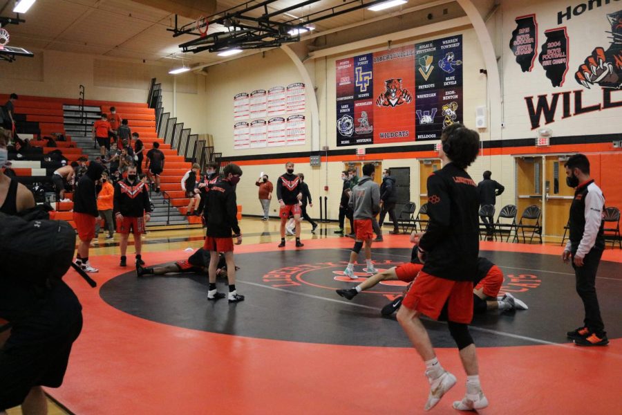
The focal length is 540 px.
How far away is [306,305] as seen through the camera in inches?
254

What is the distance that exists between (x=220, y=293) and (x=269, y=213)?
15781 mm

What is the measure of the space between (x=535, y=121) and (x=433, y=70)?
3772mm

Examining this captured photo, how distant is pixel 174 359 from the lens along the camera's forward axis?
4.46 m

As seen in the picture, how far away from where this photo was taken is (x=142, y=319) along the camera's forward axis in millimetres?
5805

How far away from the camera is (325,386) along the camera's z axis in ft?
12.6

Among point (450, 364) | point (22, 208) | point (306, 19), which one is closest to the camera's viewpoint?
point (22, 208)

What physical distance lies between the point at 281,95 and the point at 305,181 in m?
3.86

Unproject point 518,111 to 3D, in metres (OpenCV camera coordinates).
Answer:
(5.74, -2.64, 14.80)

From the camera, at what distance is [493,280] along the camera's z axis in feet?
19.0

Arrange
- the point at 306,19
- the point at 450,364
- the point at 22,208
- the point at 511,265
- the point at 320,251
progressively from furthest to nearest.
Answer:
the point at 306,19 → the point at 320,251 → the point at 511,265 → the point at 450,364 → the point at 22,208

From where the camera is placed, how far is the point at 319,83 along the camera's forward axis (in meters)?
20.5

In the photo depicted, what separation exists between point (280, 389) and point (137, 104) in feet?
78.2

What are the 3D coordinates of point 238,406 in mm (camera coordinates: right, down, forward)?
(-470, 1281, 3453)

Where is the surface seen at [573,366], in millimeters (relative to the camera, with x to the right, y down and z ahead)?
(2070, 1257, 4227)

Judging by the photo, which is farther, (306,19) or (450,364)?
(306,19)

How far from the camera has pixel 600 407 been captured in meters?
3.41

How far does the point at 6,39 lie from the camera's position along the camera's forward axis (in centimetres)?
1570

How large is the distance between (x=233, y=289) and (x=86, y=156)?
13830 mm

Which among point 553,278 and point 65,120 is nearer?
point 553,278

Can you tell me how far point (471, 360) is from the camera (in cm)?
339

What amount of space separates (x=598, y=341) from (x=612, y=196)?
386 inches

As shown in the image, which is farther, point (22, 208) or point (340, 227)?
point (340, 227)
